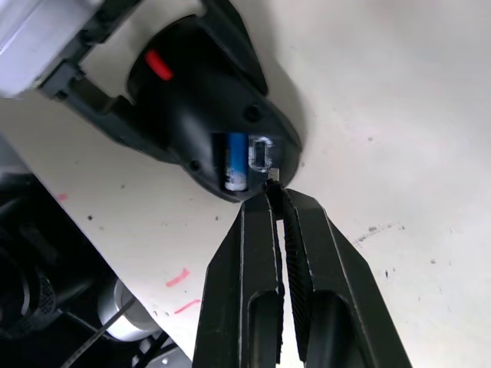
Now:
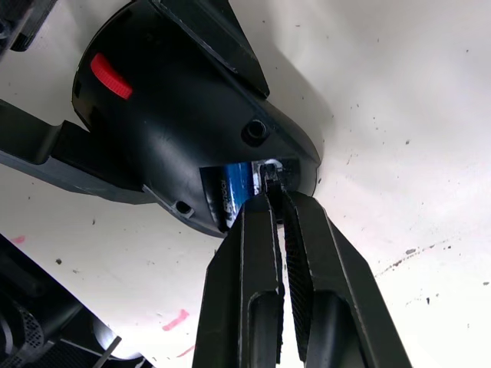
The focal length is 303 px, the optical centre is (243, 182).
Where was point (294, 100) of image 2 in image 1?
[286, 100]
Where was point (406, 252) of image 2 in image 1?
[369, 230]
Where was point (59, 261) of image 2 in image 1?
[90, 217]
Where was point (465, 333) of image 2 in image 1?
[416, 307]
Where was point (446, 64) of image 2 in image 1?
[399, 82]
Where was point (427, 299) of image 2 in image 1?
[386, 273]
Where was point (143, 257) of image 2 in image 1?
[158, 218]
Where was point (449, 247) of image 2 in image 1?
[403, 227]
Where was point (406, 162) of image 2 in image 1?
[369, 155]
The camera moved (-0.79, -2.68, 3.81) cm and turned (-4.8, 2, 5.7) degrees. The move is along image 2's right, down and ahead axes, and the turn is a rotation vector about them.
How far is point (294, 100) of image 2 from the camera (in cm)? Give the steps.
Match in image 1: (286, 100)
Lens distortion: small
Without the rotation = (286, 100) rotated by (4.8, -2, -5.7) degrees = (266, 69)
Disparity in y = 69 - 100 = -31 px
Pixels from centre = 69 - 182 = -113 px
Depth = (focal length × move down - pixels from centre × move ahead) / disparity = (303 × (-2.68) - (-113) × 3.81) / (-31) = (-812.04 - (-430.53)) / (-31) = -381.51 / (-31) = 12.3 cm
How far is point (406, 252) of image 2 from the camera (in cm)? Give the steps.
Match in image 1: (369, 230)
Lens distortion: small
Without the rotation = (369, 230) rotated by (4.8, -2, -5.7) degrees = (359, 192)
Disparity in y = 192 - 252 = -60 px
Pixels from centre = 192 - 182 = 10 px
Depth = (focal length × move down - pixels from centre × move ahead) / disparity = (303 × (-2.68) - 10 × 3.81) / (-60) = (-812.04 - 38.1) / (-60) = -850.14 / (-60) = 14.2 cm
